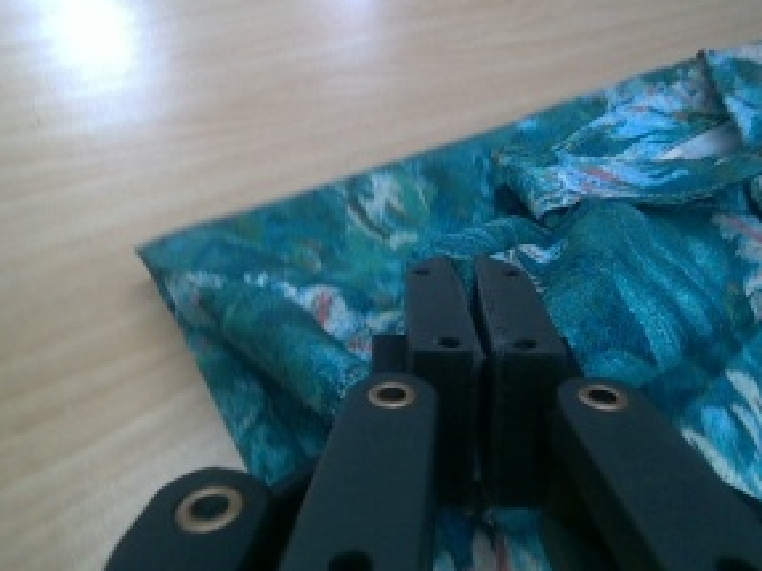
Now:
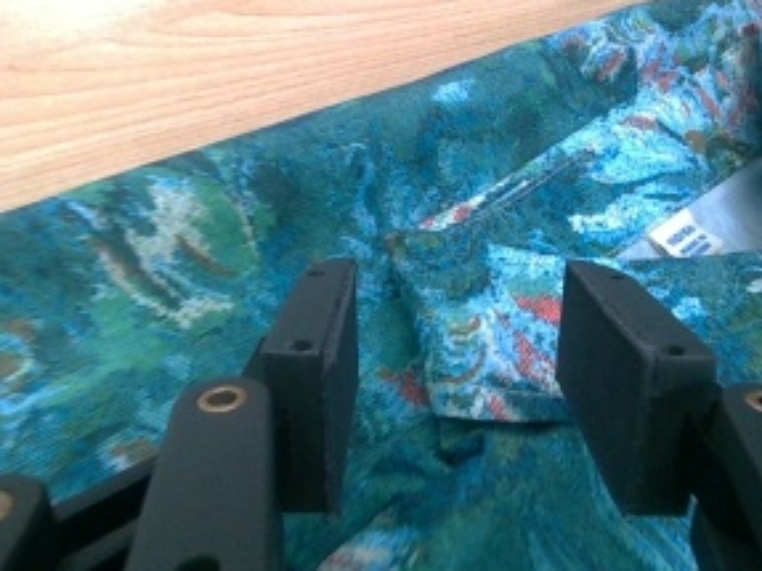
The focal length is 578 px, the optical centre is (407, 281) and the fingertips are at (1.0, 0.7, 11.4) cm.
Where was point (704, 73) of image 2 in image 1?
[678, 83]
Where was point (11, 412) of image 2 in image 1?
[317, 285]
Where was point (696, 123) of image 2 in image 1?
[676, 106]
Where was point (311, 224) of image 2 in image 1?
[457, 194]
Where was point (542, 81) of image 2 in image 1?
[582, 117]
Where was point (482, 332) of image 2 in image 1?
[559, 176]
